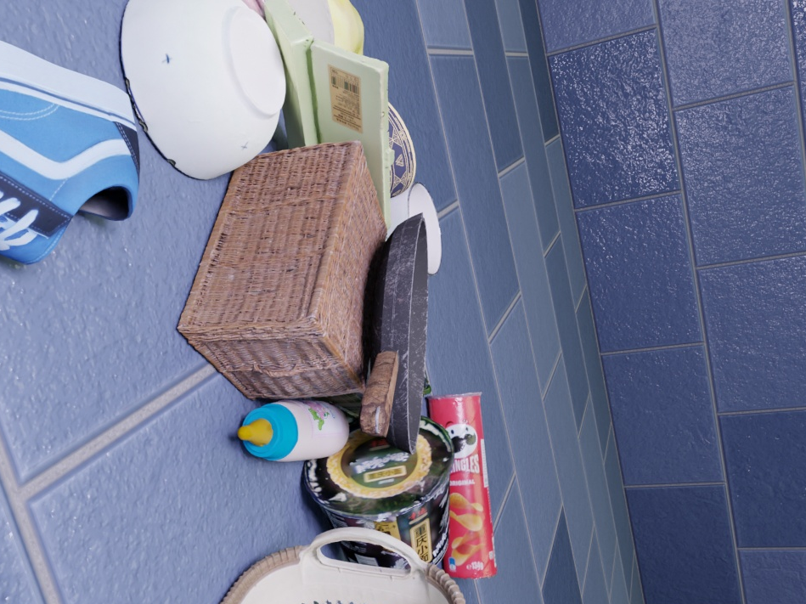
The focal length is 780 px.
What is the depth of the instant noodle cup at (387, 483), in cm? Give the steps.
Edge pixels: (303, 486), (449, 486)
Real span across the view ≈ 13.8 cm
Span in the image = 449 − 303 = 146 px
Distance from the camera = focal length × real span / span in the image = 780 × 13.8 / 146 = 73.7 cm
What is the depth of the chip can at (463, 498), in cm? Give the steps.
Edge pixels: (453, 394), (472, 579)
Real span across the view ≈ 24.1 cm
Span in the image = √((472 − 453)² + (579 − 394)²) = 186 px
Distance from the camera = focal length × real span / span in the image = 780 × 24.1 / 186 = 101.1 cm
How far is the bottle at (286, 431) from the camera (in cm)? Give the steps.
Edge pixels: (238, 434), (348, 426)
Real span across the view ≈ 9.3 cm
Span in the image = √((348 − 238)² + (434 − 426)²) = 110 px
Distance from the camera = focal length × real span / span in the image = 780 × 9.3 / 110 = 65.9 cm
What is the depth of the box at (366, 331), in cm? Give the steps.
Edge pixels: (388, 240), (340, 409)
Real span across the view ≈ 18.1 cm
Span in the image = √((388 − 340)² + (409 − 240)²) = 176 px
Distance from the camera = focal length × real span / span in the image = 780 × 18.1 / 176 = 80.2 cm
